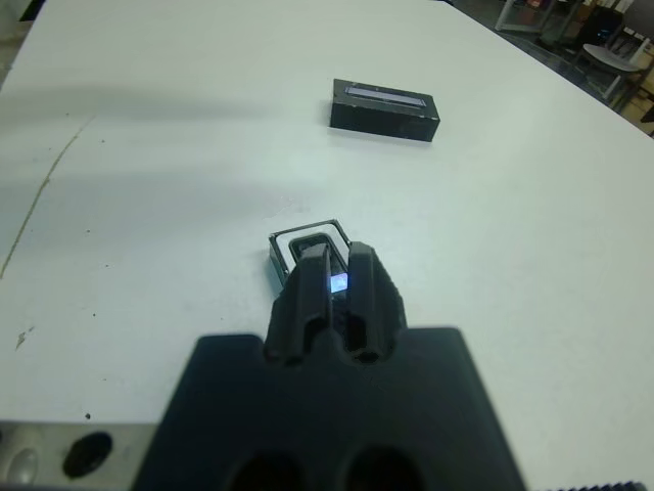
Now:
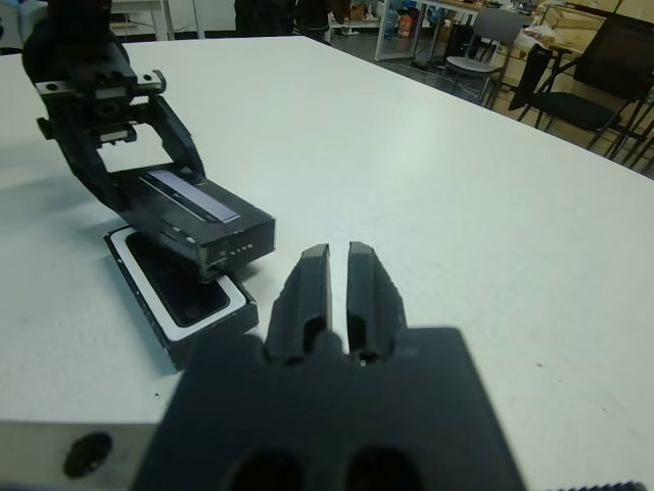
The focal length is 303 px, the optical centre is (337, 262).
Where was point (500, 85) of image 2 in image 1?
[637, 89]
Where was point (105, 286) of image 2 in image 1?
[259, 286]
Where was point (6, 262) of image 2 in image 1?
[166, 234]
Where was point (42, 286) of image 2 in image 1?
[201, 271]
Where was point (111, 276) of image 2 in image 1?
[264, 275]
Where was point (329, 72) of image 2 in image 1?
[472, 53]
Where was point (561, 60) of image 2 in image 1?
out of view
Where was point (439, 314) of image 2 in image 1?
[596, 408]
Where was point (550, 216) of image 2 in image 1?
out of view
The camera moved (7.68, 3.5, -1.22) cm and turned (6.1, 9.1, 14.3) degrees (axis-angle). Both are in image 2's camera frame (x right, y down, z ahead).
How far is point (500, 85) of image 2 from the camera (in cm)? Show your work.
In image 1: (637, 89)
Lens distortion: too large to triangulate
Estimated depth ≈ 271.1 cm
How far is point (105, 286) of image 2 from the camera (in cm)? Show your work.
In image 1: (259, 286)
Lens distortion: small
Corrected for the turn = (259, 286) rotated by (-6.1, -9.1, -14.3) degrees = (217, 347)
Parallax in x = 217 - 105 = 112 px
Pixels from centre = 217 - 337 = -120 px
Depth = (focal length × move right - pixels from centre × move ahead) / parallax = (303 × 7.68 - (-120) × (-1.22)) / 112 = (2327.04 - 146.4) / 112 = 2180.64 / 112 = 19.5 cm
